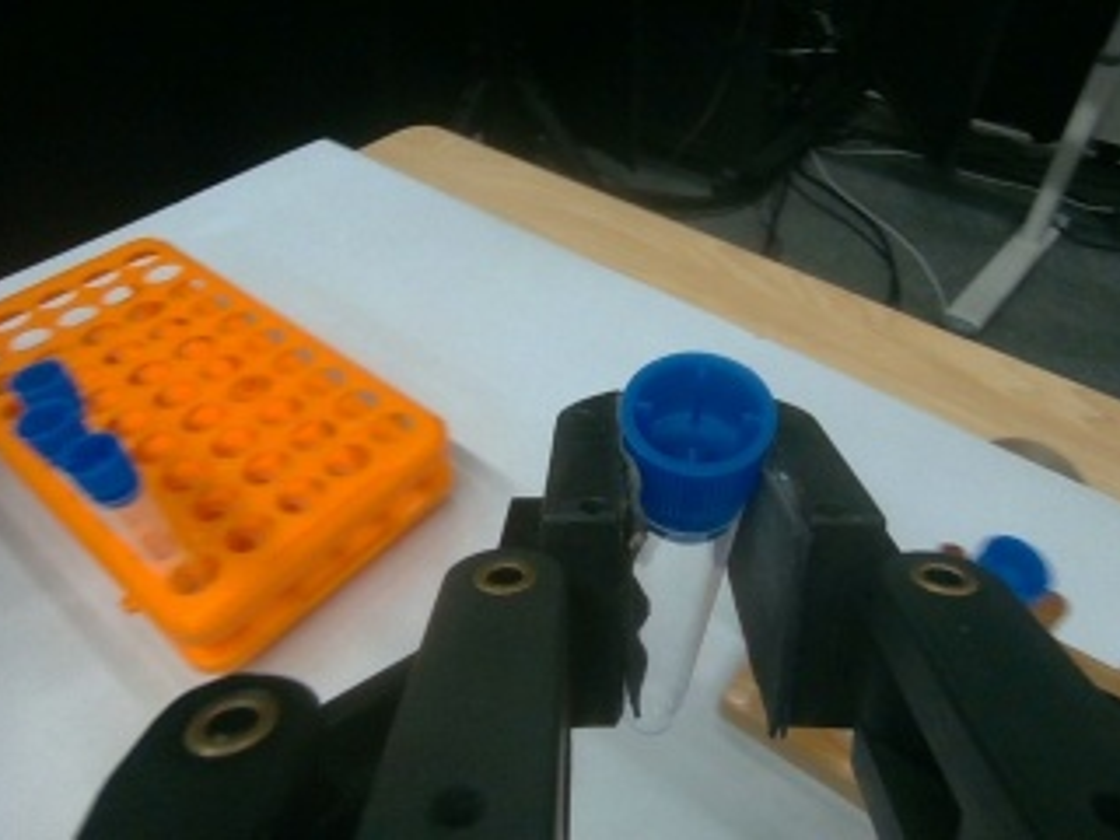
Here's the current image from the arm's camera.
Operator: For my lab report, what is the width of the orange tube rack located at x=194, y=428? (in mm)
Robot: ~124 mm
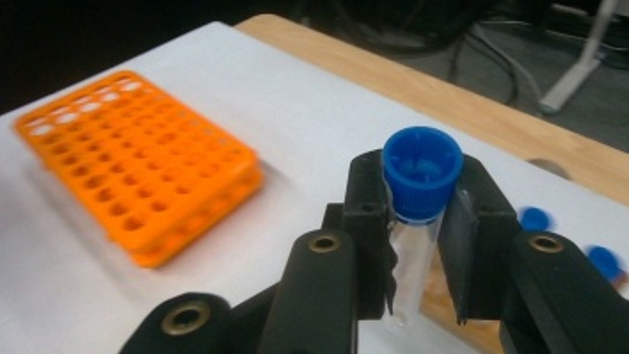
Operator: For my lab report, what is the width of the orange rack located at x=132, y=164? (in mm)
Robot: ~125 mm
